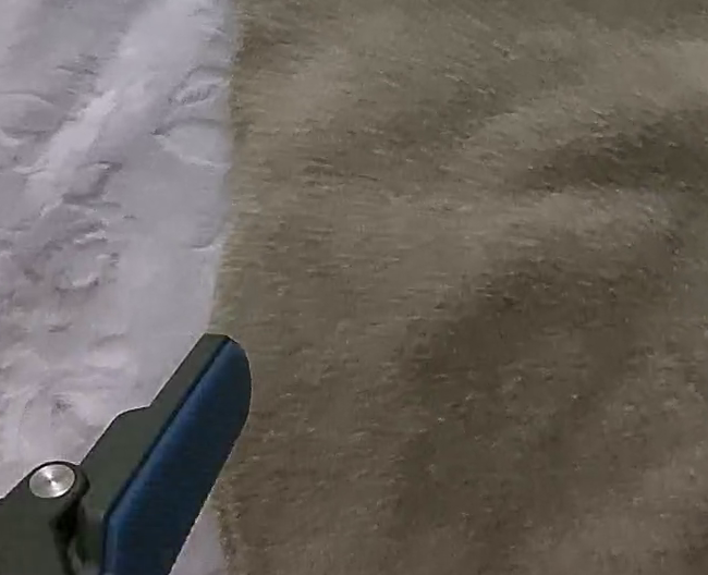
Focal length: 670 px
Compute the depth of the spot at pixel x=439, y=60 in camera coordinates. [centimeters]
The spot at pixel x=439, y=60 sits about 20.0 cm away.
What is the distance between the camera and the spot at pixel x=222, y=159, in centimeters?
Its depth is about 21.5 cm.
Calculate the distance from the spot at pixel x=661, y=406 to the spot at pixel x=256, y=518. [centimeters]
About 13.0 cm.
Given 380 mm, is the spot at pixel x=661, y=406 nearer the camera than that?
yep
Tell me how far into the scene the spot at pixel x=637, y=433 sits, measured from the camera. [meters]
Roughly 0.191 m from the viewpoint.
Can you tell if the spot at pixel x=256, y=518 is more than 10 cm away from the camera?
yep
